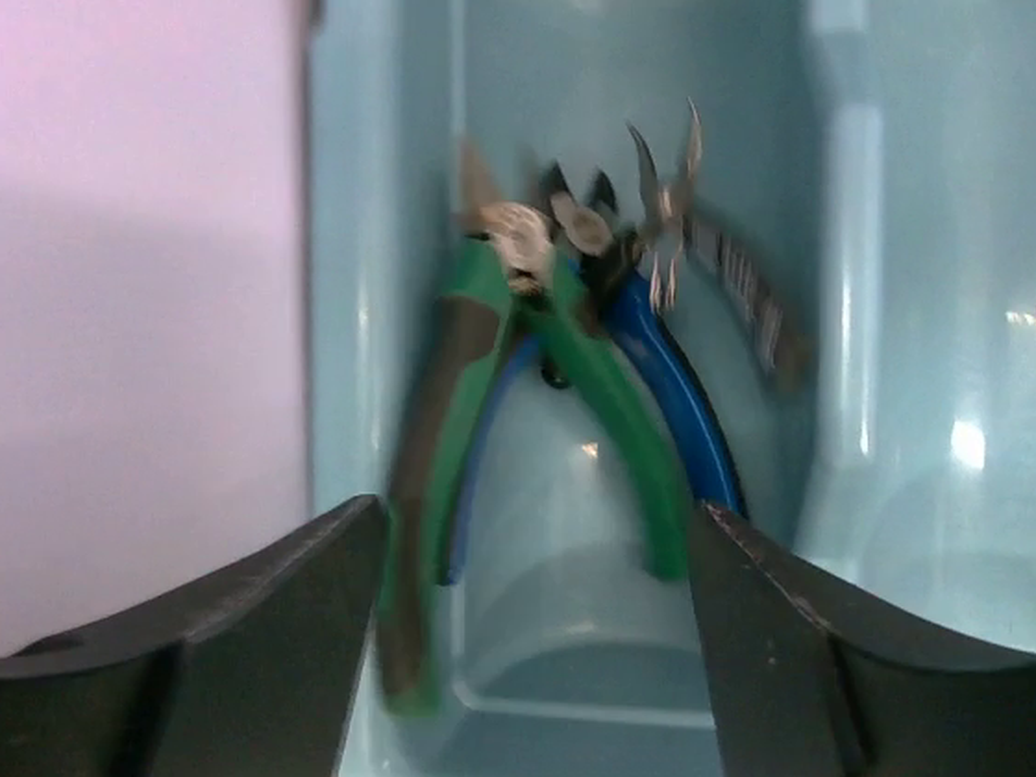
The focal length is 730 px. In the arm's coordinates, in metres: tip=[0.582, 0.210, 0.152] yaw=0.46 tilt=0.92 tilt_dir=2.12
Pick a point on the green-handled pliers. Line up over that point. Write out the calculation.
Green-handled pliers: at (513, 283)
Where the gripper would land: (580, 490)
Gap right in the image: about -0.019 m
Gap up in the image: about 0.066 m
Image right, in the arm's axes = (cos(yaw), sin(yaw)) = (cos(0.46), sin(0.46)) = (0.896, 0.444)
Image up, in the arm's axes = (-sin(yaw), cos(yaw)) = (-0.444, 0.896)
Move = gap right * image right + gap up * image up = -0.019 * (0.896, 0.444) + 0.066 * (-0.444, 0.896) = (-0.046, 0.051) m
Target = tip + move = (0.582, 0.210) + (-0.046, 0.051) = (0.536, 0.261) m
Distance to move = sqrt((-0.046)^2 + 0.051^2) = 0.069 m
Lined up already (within 0.02 m)? 0.069 >= 0.02, so no
